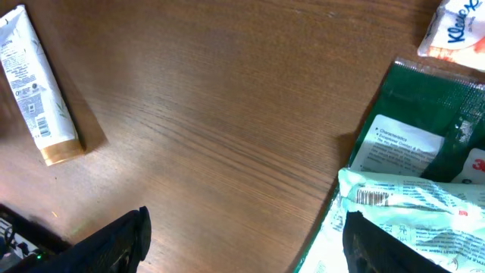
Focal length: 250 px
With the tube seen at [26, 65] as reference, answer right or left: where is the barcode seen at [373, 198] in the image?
right
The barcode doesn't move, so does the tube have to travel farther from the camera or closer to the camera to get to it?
closer
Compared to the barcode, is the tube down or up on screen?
up
